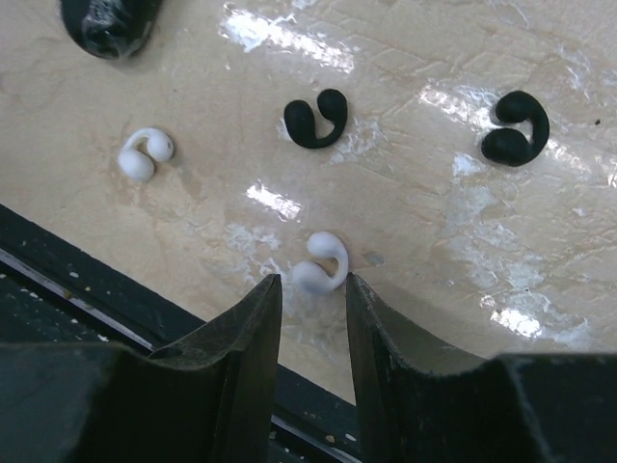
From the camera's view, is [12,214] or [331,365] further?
[12,214]

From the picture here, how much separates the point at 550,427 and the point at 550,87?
0.490ft

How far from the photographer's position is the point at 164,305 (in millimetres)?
207

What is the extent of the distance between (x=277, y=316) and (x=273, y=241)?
6.0 cm

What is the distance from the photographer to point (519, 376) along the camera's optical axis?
0.032m

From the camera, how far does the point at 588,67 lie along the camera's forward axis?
137mm

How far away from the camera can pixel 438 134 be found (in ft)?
0.506

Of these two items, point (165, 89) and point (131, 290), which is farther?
point (131, 290)

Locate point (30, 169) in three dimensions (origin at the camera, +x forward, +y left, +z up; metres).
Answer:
(0.216, 0.165, 0.039)

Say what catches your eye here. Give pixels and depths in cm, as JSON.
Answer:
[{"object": "white earbud", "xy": [320, 263], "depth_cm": 17.6}]

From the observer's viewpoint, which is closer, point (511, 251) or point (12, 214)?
point (511, 251)

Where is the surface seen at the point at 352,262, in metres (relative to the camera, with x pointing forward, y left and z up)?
(0.174, -0.016, -0.012)

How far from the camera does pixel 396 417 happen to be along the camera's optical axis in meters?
0.061

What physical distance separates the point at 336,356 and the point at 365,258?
5.1 cm

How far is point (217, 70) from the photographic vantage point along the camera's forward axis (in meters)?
0.176

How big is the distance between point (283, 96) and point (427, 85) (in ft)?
0.203

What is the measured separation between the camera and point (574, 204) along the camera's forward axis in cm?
14.5

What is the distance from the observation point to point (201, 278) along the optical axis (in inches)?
7.74
